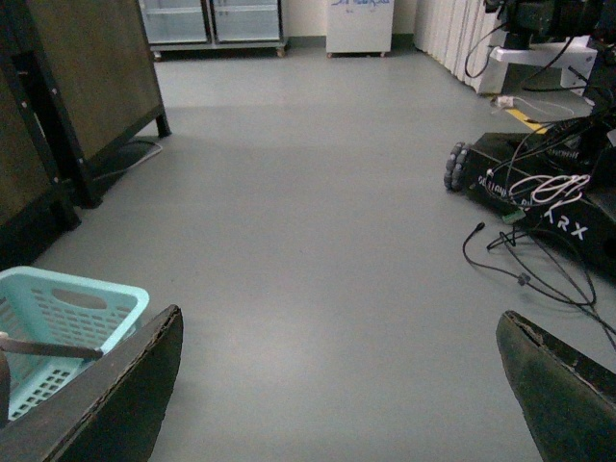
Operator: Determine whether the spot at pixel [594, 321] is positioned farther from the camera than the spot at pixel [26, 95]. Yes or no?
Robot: no
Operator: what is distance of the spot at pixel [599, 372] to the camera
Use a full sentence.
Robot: The scene depth at the spot at pixel [599, 372] is 7.5 cm.
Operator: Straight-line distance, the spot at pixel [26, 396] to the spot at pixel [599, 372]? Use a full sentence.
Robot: The straight-line distance between the spot at pixel [26, 396] and the spot at pixel [599, 372] is 81.7 cm.
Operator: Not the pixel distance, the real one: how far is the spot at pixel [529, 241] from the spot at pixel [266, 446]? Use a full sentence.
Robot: The spot at pixel [529, 241] and the spot at pixel [266, 446] sit about 83.5 cm from each other.
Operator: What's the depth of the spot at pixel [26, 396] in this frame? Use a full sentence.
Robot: From where the picture was taken, the spot at pixel [26, 396] is about 64.2 cm away.
